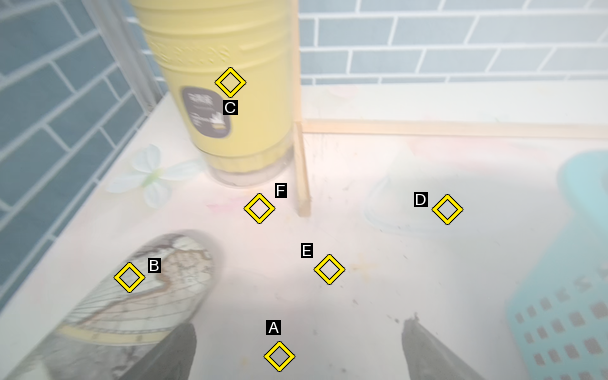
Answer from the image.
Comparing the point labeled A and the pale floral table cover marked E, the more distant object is the pale floral table cover marked E.
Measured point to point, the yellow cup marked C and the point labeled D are 9 inches apart.
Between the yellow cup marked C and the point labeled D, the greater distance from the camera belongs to the point labeled D.
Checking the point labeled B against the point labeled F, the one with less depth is the point labeled B.
